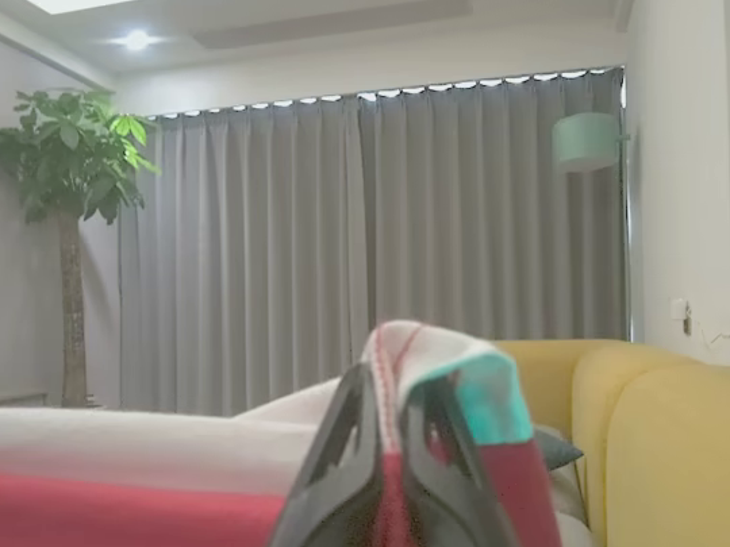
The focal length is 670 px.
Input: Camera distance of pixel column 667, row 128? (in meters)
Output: 2.347 meters or so.
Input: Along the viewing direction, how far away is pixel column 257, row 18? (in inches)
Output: It's about 146.4 inches away.
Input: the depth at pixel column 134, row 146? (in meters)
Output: The depth is 3.576 meters.
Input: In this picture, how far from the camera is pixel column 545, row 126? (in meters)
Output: Somewhere near 3.643 meters.
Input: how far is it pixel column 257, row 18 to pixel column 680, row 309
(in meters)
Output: My estimate is 2.713 meters.
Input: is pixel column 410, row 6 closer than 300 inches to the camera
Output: Yes.
